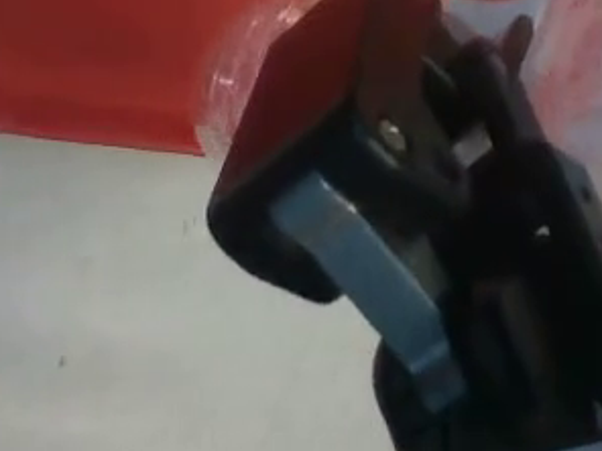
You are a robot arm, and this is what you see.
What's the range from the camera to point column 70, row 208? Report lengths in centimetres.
approximately 44.3 cm

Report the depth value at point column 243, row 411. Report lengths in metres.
approximately 0.511 m

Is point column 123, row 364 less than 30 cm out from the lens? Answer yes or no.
no

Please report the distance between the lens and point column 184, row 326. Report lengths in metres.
approximately 0.482 m

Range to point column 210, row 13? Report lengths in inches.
approximately 16.5 in

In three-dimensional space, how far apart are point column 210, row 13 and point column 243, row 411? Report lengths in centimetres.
approximately 17.4 cm

